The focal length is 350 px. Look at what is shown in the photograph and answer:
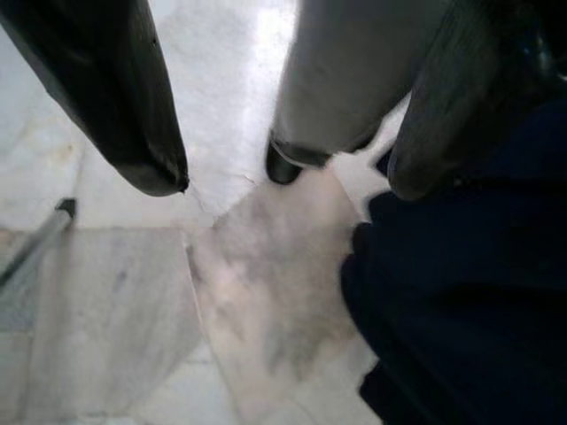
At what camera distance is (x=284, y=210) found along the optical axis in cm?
59.6

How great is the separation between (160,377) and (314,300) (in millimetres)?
280

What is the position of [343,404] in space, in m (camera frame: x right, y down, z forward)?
(0.098, 0.307, 0.583)

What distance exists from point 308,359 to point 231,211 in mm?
277

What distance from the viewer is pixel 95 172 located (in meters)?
0.582

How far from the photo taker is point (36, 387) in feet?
1.840

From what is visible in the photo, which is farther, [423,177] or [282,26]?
[282,26]

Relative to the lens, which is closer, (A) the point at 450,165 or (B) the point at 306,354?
(A) the point at 450,165

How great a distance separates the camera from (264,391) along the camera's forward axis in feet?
1.901

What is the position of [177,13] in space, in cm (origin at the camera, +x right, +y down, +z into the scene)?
(-18.5, -35.8, 61.0)

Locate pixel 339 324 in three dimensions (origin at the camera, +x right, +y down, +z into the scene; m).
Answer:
(0.093, 0.176, 0.588)

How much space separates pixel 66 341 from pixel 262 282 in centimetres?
33.1

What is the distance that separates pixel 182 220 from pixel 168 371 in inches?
9.70

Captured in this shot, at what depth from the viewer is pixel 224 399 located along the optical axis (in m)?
0.575

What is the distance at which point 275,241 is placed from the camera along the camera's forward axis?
0.592 metres

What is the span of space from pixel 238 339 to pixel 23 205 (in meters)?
0.415

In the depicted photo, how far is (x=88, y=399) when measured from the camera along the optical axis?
0.564m

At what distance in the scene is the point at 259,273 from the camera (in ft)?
1.930

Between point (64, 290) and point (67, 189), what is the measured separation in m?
0.166

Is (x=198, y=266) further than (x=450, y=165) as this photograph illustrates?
Yes

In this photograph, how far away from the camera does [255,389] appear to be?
1.899ft
